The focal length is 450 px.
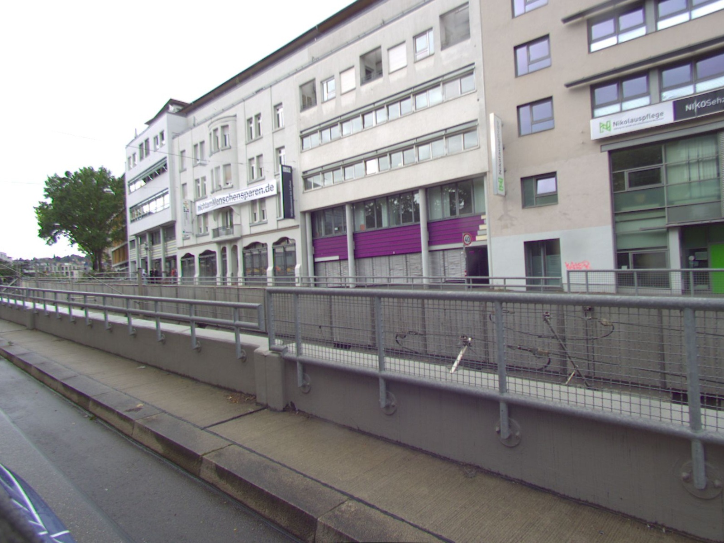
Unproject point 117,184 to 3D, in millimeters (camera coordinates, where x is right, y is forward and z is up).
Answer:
(-40788, 77477, 14170)

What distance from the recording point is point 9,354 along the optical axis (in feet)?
26.6

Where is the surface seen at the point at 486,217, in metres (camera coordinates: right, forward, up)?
(6.84, 24.36, 2.86)

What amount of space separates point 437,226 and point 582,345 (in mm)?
17764

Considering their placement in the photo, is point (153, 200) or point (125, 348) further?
point (153, 200)

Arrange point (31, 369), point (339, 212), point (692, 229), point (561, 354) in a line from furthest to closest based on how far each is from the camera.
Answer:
point (339, 212) > point (692, 229) > point (561, 354) > point (31, 369)

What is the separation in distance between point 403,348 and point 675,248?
13.7 meters

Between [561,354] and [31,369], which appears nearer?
[31,369]

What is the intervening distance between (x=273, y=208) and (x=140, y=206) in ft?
91.3

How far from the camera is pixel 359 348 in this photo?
14914 mm

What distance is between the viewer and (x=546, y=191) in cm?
2226

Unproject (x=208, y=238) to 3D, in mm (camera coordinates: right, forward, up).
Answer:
(-14792, 44392, 3099)

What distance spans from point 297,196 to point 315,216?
2.01 metres

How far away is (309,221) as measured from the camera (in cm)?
3483

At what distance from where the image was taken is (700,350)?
8.45m

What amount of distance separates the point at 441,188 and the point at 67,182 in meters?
68.3

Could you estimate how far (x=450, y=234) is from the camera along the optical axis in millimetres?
26551

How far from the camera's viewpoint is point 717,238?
62.0 ft

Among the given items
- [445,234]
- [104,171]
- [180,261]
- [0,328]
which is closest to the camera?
[0,328]

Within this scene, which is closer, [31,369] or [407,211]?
[31,369]

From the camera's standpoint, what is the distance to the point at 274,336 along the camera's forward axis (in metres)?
18.2

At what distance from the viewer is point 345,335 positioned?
1528 centimetres

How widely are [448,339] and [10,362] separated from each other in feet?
31.2
